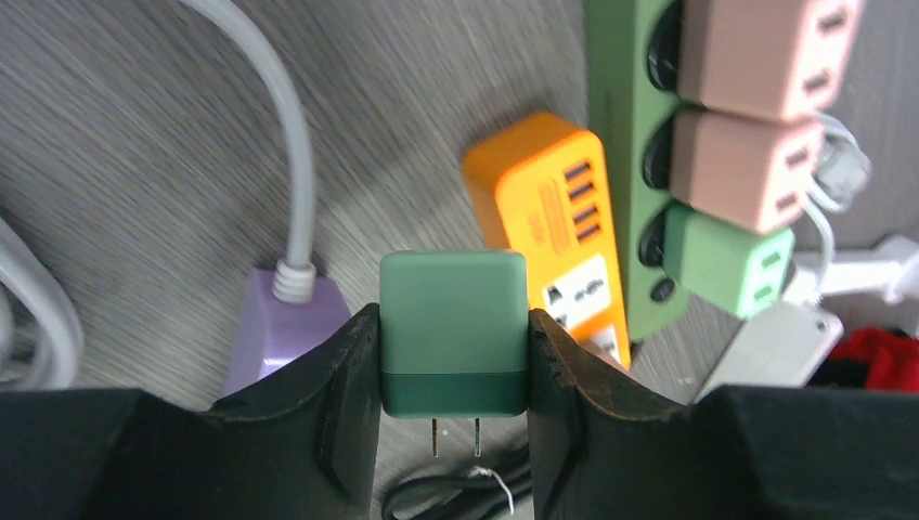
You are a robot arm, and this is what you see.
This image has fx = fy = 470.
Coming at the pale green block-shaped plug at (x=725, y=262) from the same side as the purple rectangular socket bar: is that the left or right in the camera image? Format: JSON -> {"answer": "left"}
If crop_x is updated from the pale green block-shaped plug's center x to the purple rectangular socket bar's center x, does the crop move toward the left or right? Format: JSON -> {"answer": "left"}
